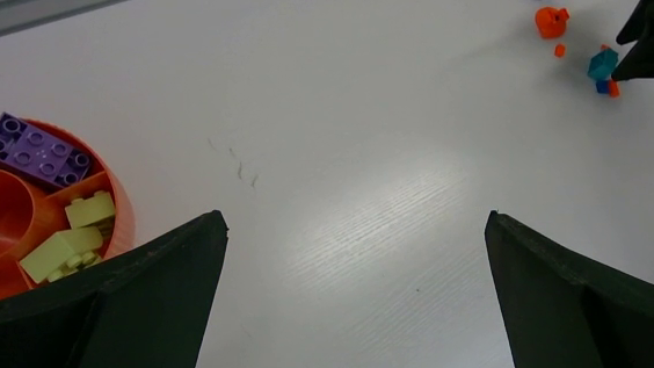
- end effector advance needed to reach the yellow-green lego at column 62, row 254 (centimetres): 6.9
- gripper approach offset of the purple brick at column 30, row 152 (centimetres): 13.1
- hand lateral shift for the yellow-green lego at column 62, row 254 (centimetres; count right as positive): -20.1
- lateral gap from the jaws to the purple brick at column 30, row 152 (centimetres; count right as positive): -23.3
